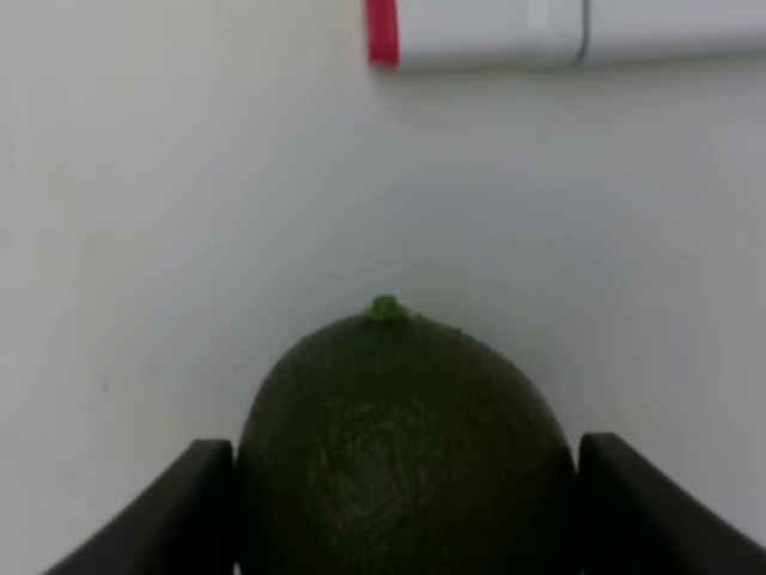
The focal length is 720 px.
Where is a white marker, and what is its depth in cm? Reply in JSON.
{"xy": [480, 29], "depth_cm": 13.0}
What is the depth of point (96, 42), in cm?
13.1
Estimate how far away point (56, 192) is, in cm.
13.7
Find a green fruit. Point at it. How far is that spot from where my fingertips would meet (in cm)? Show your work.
Where the fingertips would meet: at (410, 478), depth ≈ 12.0 cm
Green fruit: at (400, 433), depth ≈ 9.7 cm
Forward = object depth − fingertip depth = 9.7 − 12.0 = -2.3 cm
Right of the fingertips ≈ -0.2 cm
Down from the fingertips ≈ -1.2 cm
Total distance = √(forward² + right² + down²) = √((-2.3)² + (-0.2)² + (-1.2)²) = 2.6 cm
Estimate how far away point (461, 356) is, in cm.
10.9
